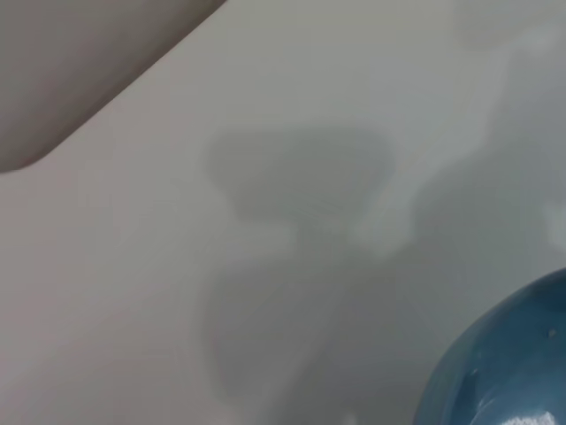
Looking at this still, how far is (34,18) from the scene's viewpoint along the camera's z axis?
30.4cm

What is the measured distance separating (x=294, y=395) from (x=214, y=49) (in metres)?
0.22

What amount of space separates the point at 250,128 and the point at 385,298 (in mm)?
127

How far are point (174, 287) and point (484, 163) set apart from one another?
0.18 m

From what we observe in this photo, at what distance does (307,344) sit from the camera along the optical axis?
28.5cm

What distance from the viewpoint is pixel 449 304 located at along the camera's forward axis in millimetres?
278

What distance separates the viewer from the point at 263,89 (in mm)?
331

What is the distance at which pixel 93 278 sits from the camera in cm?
31.5

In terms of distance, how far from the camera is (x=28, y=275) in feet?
1.06

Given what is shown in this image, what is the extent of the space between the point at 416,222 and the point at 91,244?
18.8 cm

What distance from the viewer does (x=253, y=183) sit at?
31.5 centimetres

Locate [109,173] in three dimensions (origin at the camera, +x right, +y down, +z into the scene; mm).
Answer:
(-103, -26, 333)

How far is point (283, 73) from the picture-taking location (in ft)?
1.09

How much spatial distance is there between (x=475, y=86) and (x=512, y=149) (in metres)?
0.04

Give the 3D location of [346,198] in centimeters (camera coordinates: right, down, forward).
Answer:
(3.9, -0.9, 30.3)

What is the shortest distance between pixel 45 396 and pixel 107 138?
0.509 feet

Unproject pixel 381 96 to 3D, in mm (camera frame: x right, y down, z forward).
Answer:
(61, -69, 316)

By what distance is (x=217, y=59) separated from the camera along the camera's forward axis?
34.3 cm
